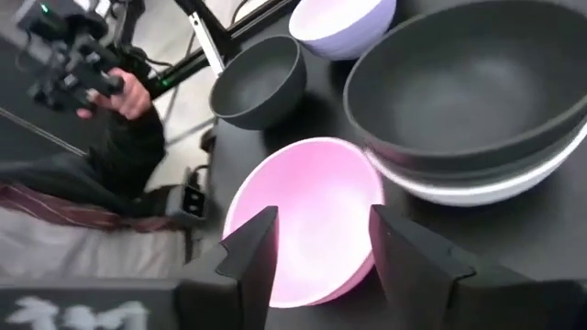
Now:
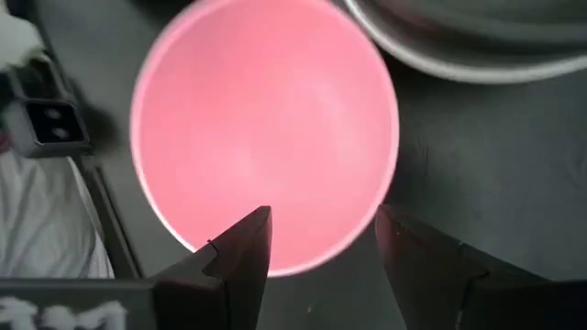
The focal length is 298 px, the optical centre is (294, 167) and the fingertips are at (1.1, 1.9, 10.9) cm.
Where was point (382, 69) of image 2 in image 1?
[377, 182]
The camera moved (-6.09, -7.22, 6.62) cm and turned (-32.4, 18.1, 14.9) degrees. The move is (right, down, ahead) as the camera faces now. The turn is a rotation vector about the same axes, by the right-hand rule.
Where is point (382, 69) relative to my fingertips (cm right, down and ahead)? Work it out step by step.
Match in image 1: (377, 182)
Lens distortion: small
With the camera's turn undone = (377, 182) rotated by (32.4, -18.1, -14.9) degrees = (261, -11)
Parallax in x = 261 - 382 = -121 px
Pixels from centre = 261 - 294 = -33 px
Depth = (focal length * move right - pixels from centre * move ahead) / parallax = (298 * (-6.09) - (-33) * 6.62) / (-121) = (-1814.82 - (-218.46)) / (-121) = -1596.36 / (-121) = 13.2 cm
Right of the camera = (x - centre x) * depth / focal length = (382 - 294) * 13.2 / 298 = 3.9 cm
Down from the camera = (y - centre y) * depth / focal length = (69 - 167) * 13.2 / 298 = -4.3 cm
From the fingertips = (right, down, depth) - fingertips = (3.9, -4.3, 13.2) - (1.1, 1.9, 10.9) = (2.8, -6.2, 2.3) cm
Between the fingers? no
